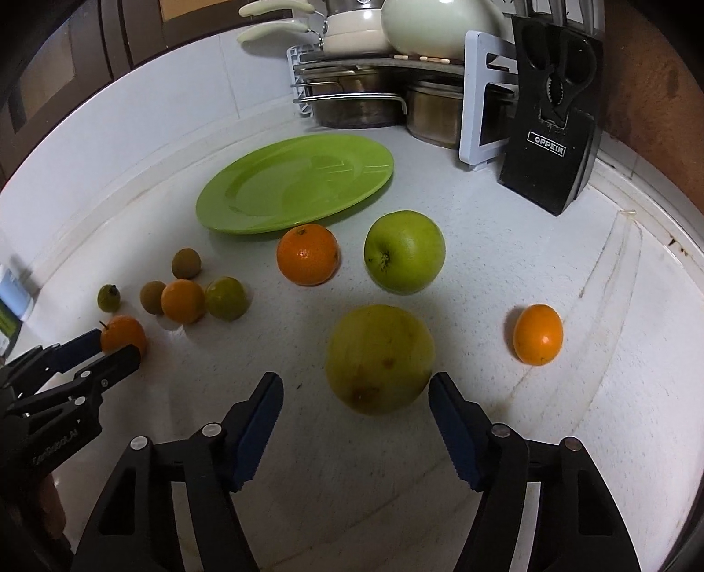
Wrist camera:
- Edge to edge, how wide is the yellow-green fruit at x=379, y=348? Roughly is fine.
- Around 4 centimeters across.
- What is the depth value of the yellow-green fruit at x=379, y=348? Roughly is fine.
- Roughly 10 centimeters.
